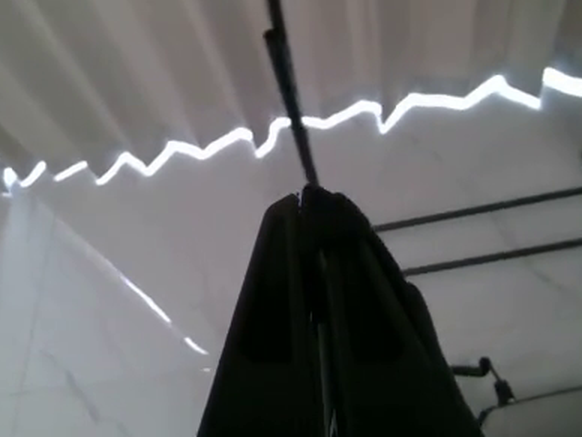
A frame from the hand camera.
- what depth is point 14,180 at
Answer in a sentence.
- The range from the camera to point 14,180 is 5.2ft.
- what depth is point 96,24 at
Answer in a sentence.
- The range from the camera to point 96,24 is 3.8ft.
- what depth is point 23,418 at
Answer in a sentence.
- The range from the camera to point 23,418 is 3.9ft.
- what depth is point 404,15 at
Answer in a sentence.
- The range from the camera to point 404,15 is 4.2ft.
- what depth is point 437,20 at
Answer in a sentence.
- The range from the camera to point 437,20 is 4.2ft.
- what depth is point 210,87 at
Answer in a sentence.
- The range from the camera to point 210,87 is 4.5ft.
